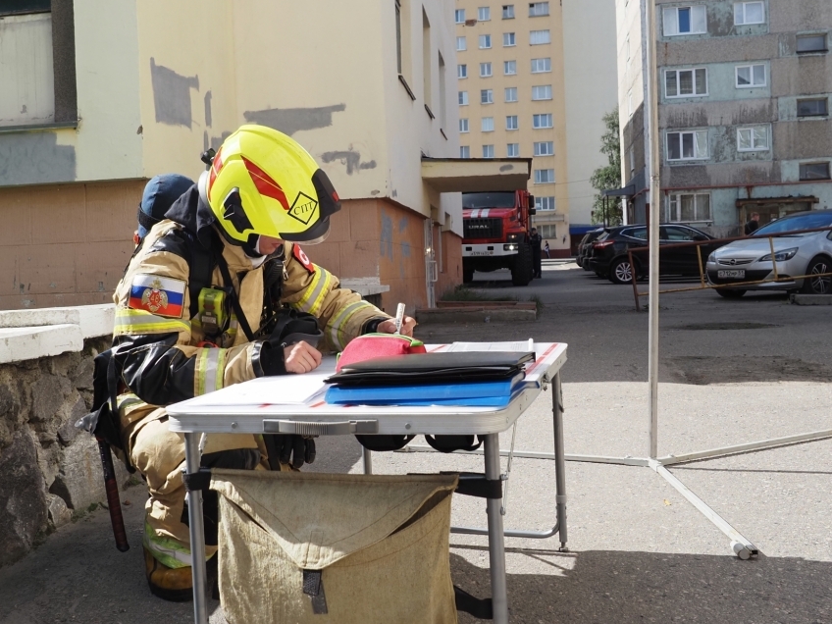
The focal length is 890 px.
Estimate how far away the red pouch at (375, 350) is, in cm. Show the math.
Edge pixels: (337, 362), (423, 342)
Actual span ≈ 27.3 cm
Span in the image = √((423 - 337)² + (362 - 342)²) = 88 px
Distance = focal length · actual span / span in the image = 890 · 27.3 / 88 = 276.1 cm
